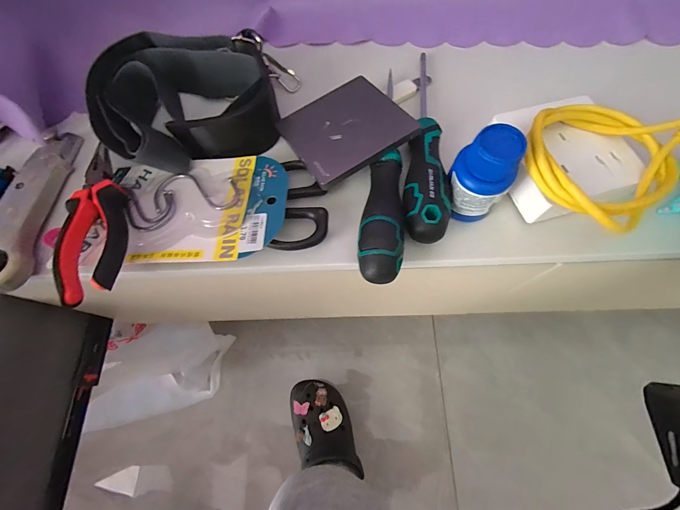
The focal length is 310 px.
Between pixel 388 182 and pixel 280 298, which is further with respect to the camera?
pixel 280 298

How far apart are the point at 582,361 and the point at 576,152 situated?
1.990 feet

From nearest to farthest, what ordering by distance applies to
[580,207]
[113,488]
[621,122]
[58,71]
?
[580,207] → [621,122] → [58,71] → [113,488]

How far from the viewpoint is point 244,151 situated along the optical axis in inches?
10.70

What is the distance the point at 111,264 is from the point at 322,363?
0.526m

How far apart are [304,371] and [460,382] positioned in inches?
12.64

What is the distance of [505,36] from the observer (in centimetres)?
32.1

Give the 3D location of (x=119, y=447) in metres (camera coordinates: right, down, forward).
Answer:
(-0.430, 0.374, 0.605)

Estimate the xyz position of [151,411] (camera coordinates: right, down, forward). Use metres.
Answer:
(-0.316, 0.261, 0.519)

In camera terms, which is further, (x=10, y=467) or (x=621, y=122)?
(x=10, y=467)

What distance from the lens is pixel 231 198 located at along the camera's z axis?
0.795 feet

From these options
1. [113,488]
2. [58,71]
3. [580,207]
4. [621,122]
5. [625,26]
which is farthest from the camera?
[113,488]

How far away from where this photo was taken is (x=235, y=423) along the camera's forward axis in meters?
0.612

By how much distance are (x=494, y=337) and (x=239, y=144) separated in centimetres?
63.6

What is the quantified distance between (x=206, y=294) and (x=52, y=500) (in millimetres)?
270

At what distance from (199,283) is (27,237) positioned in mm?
164

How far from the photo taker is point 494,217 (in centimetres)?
24.9

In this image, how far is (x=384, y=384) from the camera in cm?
64.7

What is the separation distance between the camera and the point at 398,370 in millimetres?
657

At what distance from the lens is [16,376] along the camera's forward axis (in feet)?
1.017

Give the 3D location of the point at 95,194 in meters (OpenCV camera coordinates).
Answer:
(-0.188, -0.047, 0.235)

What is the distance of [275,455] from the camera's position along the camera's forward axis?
0.626m

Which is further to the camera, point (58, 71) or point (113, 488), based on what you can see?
point (113, 488)
